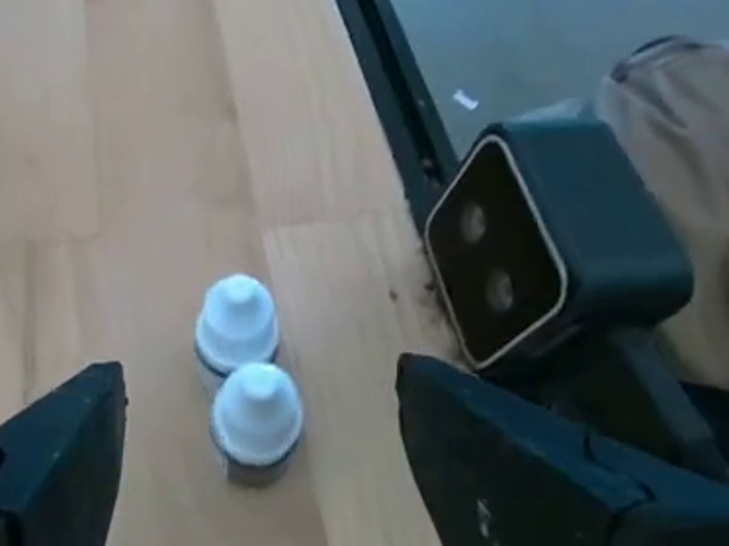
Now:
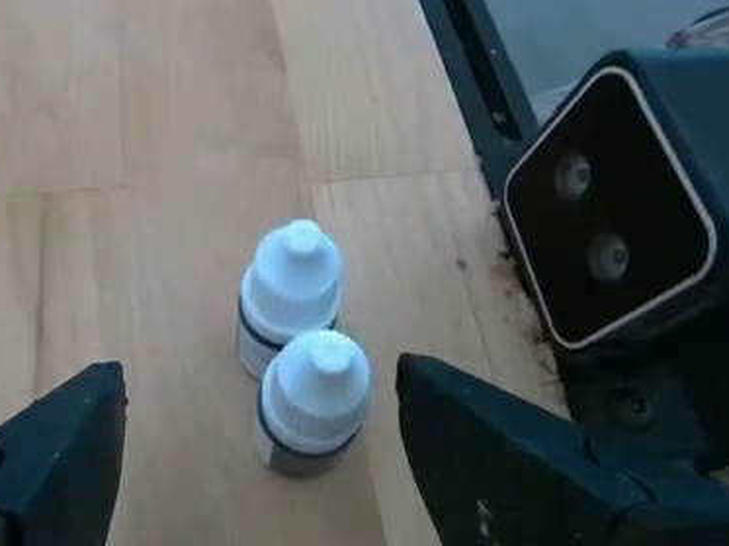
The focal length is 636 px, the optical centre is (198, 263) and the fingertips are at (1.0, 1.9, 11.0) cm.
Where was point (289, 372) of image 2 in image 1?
[229, 399]
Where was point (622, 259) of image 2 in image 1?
[509, 292]
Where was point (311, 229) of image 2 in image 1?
[246, 282]
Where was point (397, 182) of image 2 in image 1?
[337, 225]
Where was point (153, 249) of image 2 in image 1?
[125, 290]
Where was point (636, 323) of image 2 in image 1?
[525, 345]
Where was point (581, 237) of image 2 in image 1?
[480, 274]
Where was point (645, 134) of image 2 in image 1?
[517, 191]
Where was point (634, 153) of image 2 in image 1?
[512, 205]
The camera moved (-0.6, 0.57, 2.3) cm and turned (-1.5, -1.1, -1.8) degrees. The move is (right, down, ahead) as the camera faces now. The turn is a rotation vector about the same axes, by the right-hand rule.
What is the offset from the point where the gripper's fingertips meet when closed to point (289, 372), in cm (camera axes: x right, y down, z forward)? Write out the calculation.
In image 1: (229, 399)
Lens distortion: small
Without the rotation = (229, 399) rotated by (1.5, 1.1, 1.8) degrees = (237, 383)
Parallax in x = 237 − 289 = -52 px
Pixels from centre = 237 − 198 = 39 px
Depth = (focal length × move right − pixels from centre × move ahead) ÷ parallax = (636 × (-0.6) − 39 × 2.3) ÷ (-52) = (-381.6 − 89.7) ÷ (-52) = -471.3 ÷ (-52) = 9.1 cm
Right of the camera = (x − centre x) × depth ÷ focal length = (289 − 198) × 9.1 ÷ 636 = 1.3 cm
Down from the camera = (y − centre y) × depth ÷ focal length = (372 − 263) × 9.1 ÷ 636 = 1.6 cm
Offset = (right, down, depth) − fingertips = (1.3, 1.6, 9.1) − (1.0, 1.9, 11.0) = (0.3, -0.3, -1.9) cm
Is that point where the fingertips would close? yes
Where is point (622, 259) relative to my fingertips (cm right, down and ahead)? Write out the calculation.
In image 1: (509, 292)
Lens distortion: small
Without the rotation = (509, 292) rotated by (1.5, 1.1, 1.8) degrees = (523, 286)
Parallax in x = 523 − 622 = -99 px
Pixels from centre = 523 − 198 = 325 px
Depth = (focal length × move right − pixels from centre × move ahead) ÷ parallax = (636 × (-0.6) − 325 × 2.3) ÷ (-99) = (-381.6 − 747.5) ÷ (-99) = -1129.1 ÷ (-99) = 11.4 cm
Right of the camera = (x − centre x) × depth ÷ focal length = (622 − 198) × 11.4 ÷ 636 = 7.6 cm
Down from the camera = (y − centre y) × depth ÷ focal length = (259 − 263) × 11.4 ÷ 636 = -0.1 cm
Offset = (right, down, depth) − fingertips = (7.6, -0.1, 11.4) − (1.0, 1.9, 11.0) = (6.6, -2.0, 0.4) cm
Is that point where the fingertips would close? no
